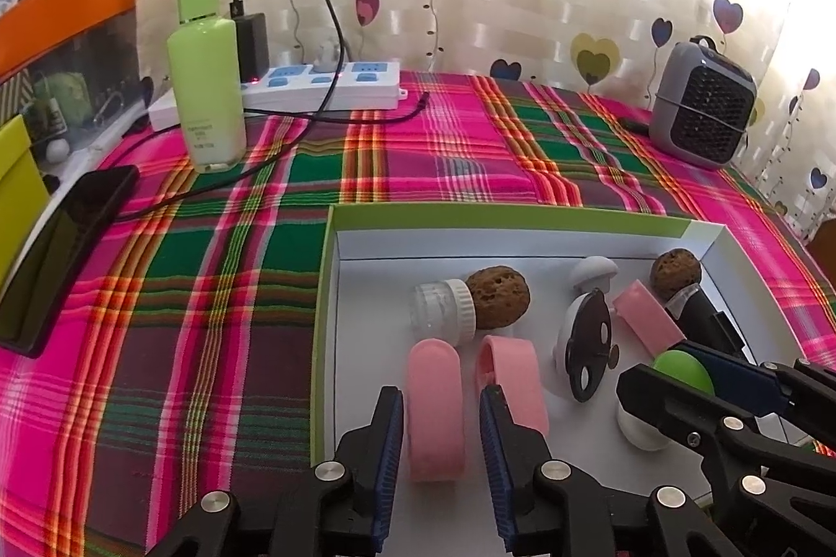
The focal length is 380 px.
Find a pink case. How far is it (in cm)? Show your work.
Pixel: (435, 400)
Edges: (435, 338), (435, 481)
Size in the image = 481 - 338 = 143 px
Physical size ≈ 4.4 cm
Depth = focal length · physical size / size in the image = 380 · 4.4 / 143 = 11.7 cm
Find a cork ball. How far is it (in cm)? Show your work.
Pixel: (500, 294)
Edges: (493, 267), (506, 325)
Size in the image = √((506 - 493)² + (325 - 267)²) = 59 px
Physical size ≈ 2.5 cm
Depth = focal length · physical size / size in the image = 380 · 2.5 / 59 = 16.1 cm
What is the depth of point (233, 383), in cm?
13.9
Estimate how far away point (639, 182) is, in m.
0.28
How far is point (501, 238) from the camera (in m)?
0.19
